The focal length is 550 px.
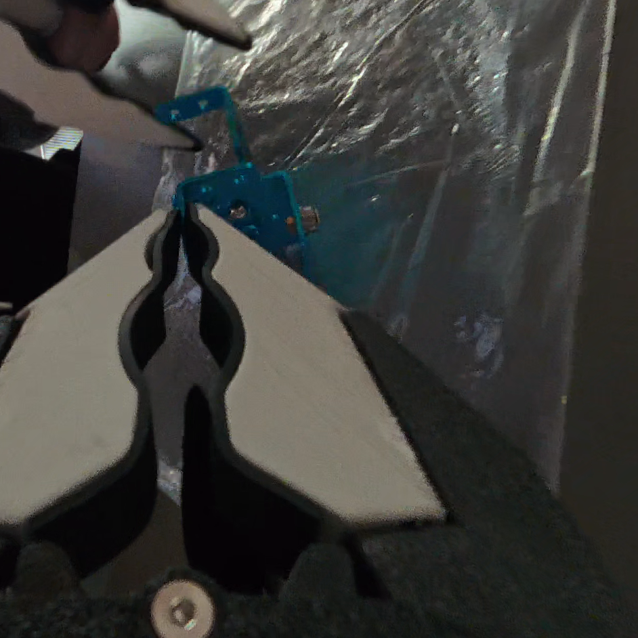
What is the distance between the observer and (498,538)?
0.071 metres

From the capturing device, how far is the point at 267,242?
0.160 metres

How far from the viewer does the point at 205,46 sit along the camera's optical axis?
0.817ft

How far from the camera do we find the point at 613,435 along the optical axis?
14.7 cm

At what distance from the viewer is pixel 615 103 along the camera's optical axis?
0.157 metres

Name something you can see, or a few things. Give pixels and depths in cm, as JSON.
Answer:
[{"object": "plastic bag", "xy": [418, 36], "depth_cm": 19.0}, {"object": "blue flange", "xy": [242, 198], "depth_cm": 15.6}]

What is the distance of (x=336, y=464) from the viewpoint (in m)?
0.074

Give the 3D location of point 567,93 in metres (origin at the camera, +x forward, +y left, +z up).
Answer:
(0.163, -0.064, 0.063)

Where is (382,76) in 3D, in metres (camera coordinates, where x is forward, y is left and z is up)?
(0.195, -0.020, 0.087)

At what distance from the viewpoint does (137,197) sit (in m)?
0.260

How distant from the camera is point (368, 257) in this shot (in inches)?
7.35
